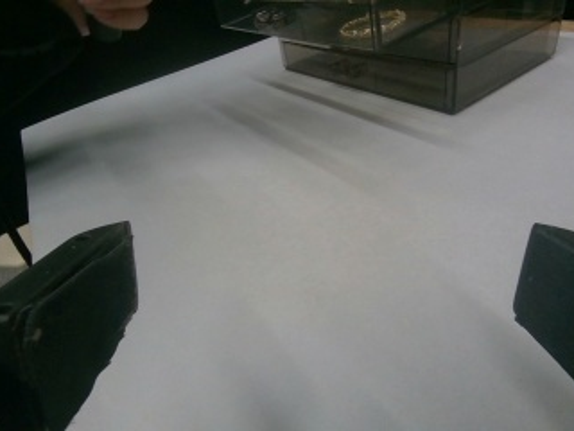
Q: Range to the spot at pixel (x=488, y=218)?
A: 20.2 cm
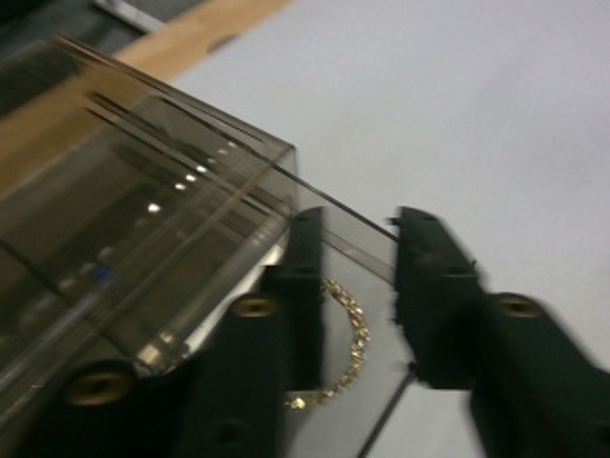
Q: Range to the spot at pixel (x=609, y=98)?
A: 29.8 cm
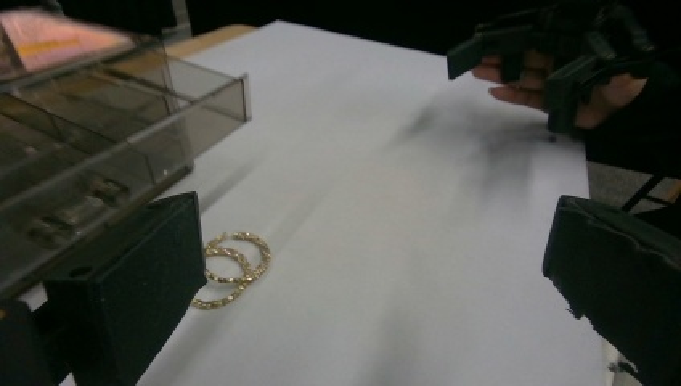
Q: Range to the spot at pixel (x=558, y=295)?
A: 22.0 cm
